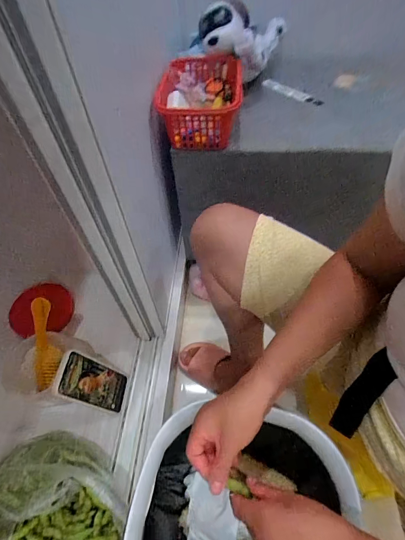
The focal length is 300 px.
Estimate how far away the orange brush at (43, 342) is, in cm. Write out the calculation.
Opposite edges: (42, 297), (46, 389)
True size across the line of sight ≈ 17.3 cm
Apparent size = √((46 − 42)² + (389 − 297)²) = 92 px
Depth = focal length × true size / apparent size = 300 × 17.3 / 92 = 56.4 cm
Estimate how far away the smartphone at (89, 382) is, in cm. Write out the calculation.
Opposite edges: (57, 370), (125, 393)
True size across the line of sight ≈ 13.2 cm
Apparent size = √((125 − 57)² + (393 − 370)²) = 72 px
Depth = focal length × true size / apparent size = 300 × 13.2 / 72 = 55.0 cm
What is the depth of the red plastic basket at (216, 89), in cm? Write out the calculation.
Opposite edges: (197, 56), (197, 149)
True size across the line of sight ≈ 17.2 cm
Apparent size = 149 − 56 = 93 px
Depth = focal length × true size / apparent size = 300 × 17.2 / 93 = 55.5 cm
